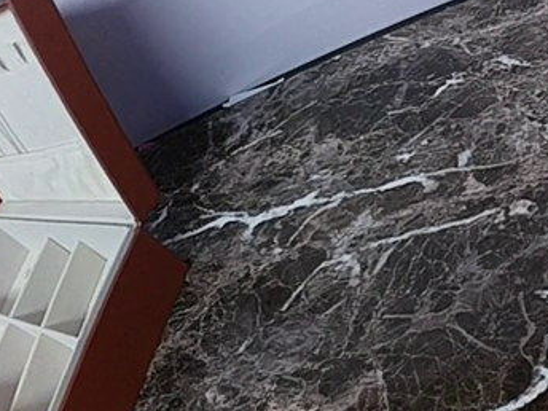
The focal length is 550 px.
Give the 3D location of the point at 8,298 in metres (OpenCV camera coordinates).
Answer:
(-0.264, 0.092, 0.495)

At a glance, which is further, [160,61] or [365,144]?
[160,61]

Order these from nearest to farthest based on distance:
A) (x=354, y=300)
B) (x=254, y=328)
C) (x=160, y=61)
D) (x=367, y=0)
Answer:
(x=354, y=300) → (x=254, y=328) → (x=367, y=0) → (x=160, y=61)

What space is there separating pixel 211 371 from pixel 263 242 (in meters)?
0.097

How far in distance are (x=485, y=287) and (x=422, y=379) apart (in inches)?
2.42

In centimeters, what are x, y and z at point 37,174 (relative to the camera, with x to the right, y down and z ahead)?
(-19.4, -2.5, 42.0)

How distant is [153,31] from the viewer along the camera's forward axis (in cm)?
46.5

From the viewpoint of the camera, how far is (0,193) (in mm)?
485

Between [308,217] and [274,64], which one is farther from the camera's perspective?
[274,64]

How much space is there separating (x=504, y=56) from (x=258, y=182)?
0.686ft

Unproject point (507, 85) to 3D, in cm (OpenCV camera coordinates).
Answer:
(16.3, -8.5, 35.2)

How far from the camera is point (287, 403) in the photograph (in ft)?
0.989

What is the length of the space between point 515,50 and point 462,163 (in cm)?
11.0

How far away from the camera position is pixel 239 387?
32.3 centimetres

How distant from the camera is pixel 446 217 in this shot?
319 millimetres

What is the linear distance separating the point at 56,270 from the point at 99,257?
0.052m

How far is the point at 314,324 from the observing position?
32.4 centimetres

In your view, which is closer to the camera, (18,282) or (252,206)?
(252,206)

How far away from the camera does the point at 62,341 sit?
384mm

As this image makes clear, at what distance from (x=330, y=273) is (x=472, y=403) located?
12.4cm

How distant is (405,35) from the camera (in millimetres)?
435

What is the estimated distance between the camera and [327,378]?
0.979ft

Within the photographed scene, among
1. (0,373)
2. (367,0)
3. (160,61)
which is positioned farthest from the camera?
(160,61)
